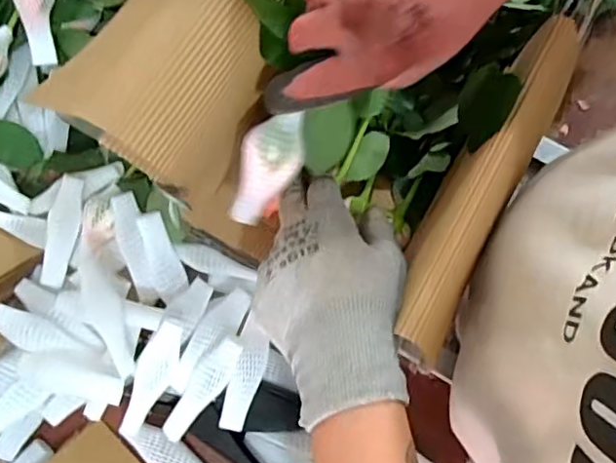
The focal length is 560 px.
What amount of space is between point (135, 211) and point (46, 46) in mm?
167

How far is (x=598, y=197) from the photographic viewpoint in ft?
0.825

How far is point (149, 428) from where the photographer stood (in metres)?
0.428

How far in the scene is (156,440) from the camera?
42.6 cm

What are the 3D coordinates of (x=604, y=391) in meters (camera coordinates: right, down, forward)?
(0.096, 0.052, 0.183)

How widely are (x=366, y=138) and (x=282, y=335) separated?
0.170 m

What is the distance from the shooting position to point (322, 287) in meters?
0.305

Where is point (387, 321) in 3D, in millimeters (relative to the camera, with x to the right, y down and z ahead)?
(42, 47, 295)

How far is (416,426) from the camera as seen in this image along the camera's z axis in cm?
45.4

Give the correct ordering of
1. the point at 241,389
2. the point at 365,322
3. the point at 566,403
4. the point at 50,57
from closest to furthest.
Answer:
the point at 566,403 → the point at 365,322 → the point at 241,389 → the point at 50,57

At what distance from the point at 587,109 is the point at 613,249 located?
1.073 feet

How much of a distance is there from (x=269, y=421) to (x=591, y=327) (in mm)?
279

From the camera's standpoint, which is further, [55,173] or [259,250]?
[55,173]

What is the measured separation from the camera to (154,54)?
1.083ft

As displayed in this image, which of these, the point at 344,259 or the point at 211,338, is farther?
the point at 211,338

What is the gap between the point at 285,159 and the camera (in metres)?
0.329

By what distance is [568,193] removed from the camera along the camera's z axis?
0.910ft

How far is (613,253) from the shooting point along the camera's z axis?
221mm

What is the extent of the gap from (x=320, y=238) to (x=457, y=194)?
0.082 m

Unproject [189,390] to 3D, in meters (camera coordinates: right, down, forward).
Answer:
(-0.088, 0.118, 0.413)

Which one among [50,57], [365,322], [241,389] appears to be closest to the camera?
[365,322]

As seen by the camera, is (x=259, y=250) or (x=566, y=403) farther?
(x=259, y=250)

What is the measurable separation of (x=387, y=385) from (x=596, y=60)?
0.403 meters
